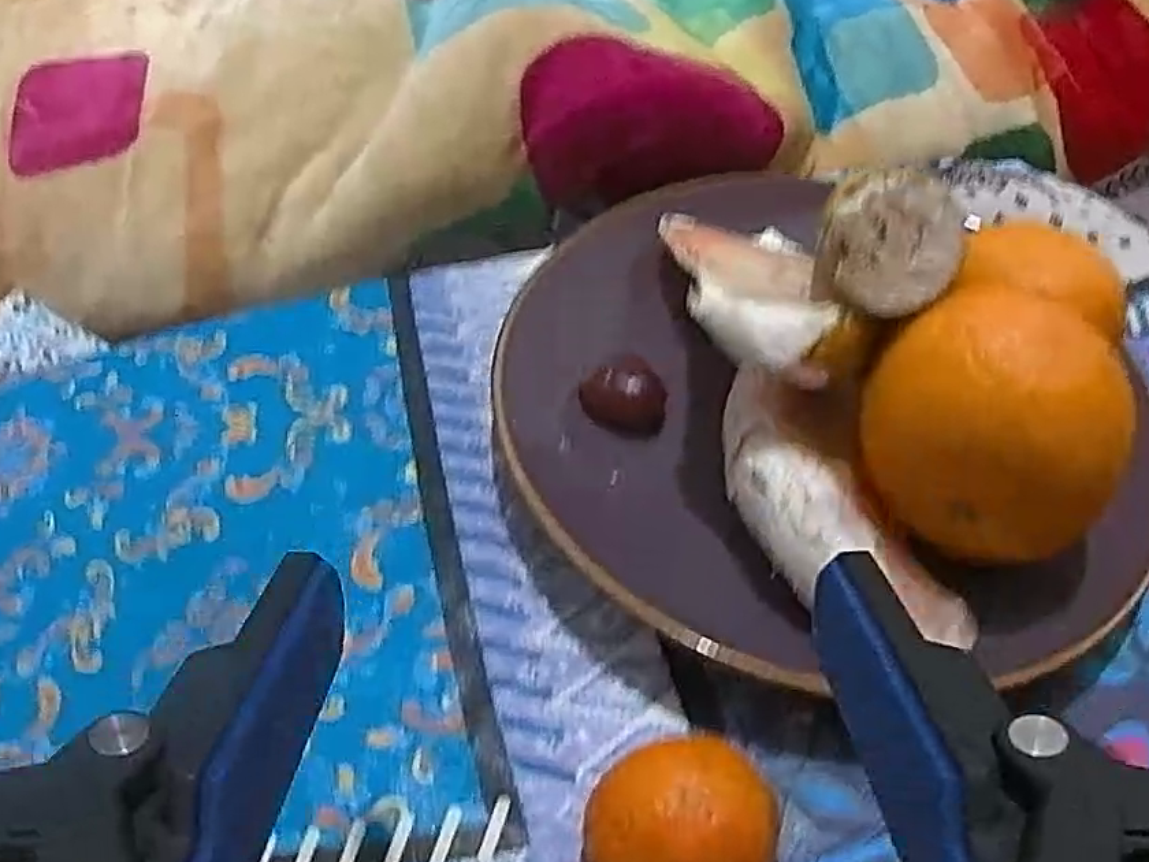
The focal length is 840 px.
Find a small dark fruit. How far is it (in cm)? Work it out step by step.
Pixel: (624, 396)
Edge pixels: (577, 396), (666, 396)
Size in pixels = 666 − 577 = 89 px
Actual size ≈ 2.4 cm
Distance = focal length × actual size ÷ size in pixels = 840 × 2.4 ÷ 89 = 22.7 cm
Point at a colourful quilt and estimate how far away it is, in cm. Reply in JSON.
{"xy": [307, 85], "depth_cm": 43.9}
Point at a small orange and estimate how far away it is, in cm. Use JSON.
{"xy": [683, 824], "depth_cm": 13.0}
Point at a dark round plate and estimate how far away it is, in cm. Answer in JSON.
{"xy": [546, 454], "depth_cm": 20.6}
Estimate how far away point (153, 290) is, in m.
0.398
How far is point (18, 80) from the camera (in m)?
0.422
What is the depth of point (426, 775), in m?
0.161
